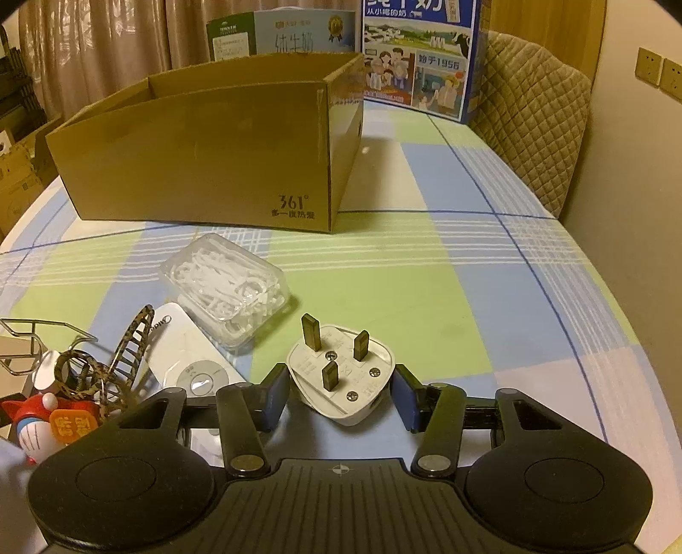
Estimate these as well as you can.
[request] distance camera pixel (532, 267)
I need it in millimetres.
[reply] 243 mm
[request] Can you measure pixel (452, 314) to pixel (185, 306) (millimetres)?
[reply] 182 mm
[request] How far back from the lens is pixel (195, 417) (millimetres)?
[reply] 85 mm
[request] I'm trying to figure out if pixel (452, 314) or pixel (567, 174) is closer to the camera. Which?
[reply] Pixel (452, 314)
